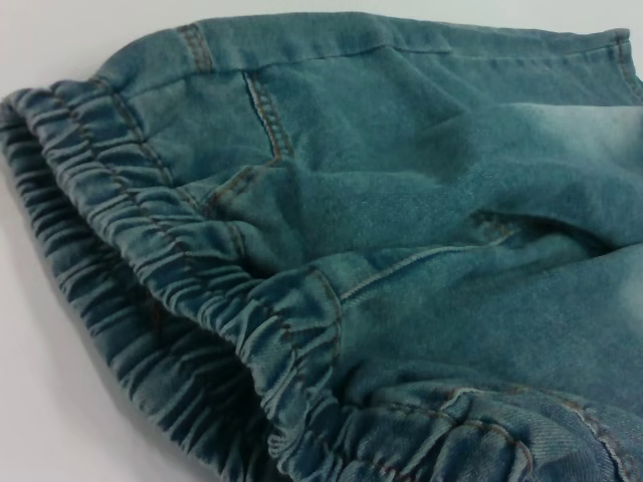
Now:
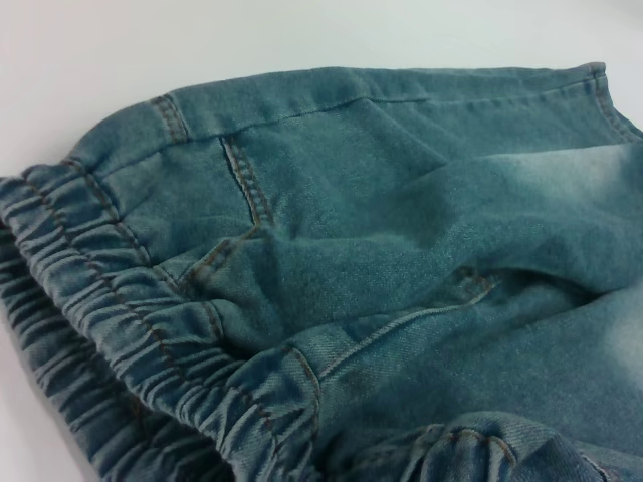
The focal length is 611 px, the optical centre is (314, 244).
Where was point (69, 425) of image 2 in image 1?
[89, 329]
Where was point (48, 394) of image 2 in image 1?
[70, 299]
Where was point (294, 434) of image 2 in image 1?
[315, 352]
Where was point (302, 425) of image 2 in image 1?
[323, 344]
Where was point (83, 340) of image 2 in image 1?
[107, 251]
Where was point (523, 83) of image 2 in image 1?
[547, 45]
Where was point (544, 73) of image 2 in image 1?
[567, 37]
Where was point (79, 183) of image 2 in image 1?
[106, 101]
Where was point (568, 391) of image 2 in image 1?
[583, 336]
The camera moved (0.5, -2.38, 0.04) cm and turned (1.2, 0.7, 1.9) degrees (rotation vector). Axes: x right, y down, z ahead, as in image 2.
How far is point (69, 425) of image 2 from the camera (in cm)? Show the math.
Same point in image 1: (89, 329)
Lens distortion: small
With the camera's turn undone = (89, 329) rotated by (-1.2, -0.7, -1.9) degrees = (83, 350)
Disparity in y = 350 - 425 = -75 px
Pixels from centre = 350 - 244 = 106 px
Depth = (focal length * move down - pixels from centre * move ahead) / disparity = (611 * (-2.38) - 106 * 0.04) / (-75) = (-1454.18 - 4.24) / (-75) = -1458.42 / (-75) = 19.4 cm
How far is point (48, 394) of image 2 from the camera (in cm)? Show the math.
Same point in image 1: (70, 299)
Lens distortion: small
With the camera's turn undone = (70, 299) rotated by (-1.2, -0.7, -1.9) degrees = (63, 320)
Disparity in y = 320 - 394 = -74 px
Pixels from centre = 320 - 244 = 76 px
Depth = (focal length * move down - pixels from centre * move ahead) / disparity = (611 * (-2.38) - 76 * 0.04) / (-74) = (-1454.18 - 3.04) / (-74) = -1457.22 / (-74) = 19.7 cm
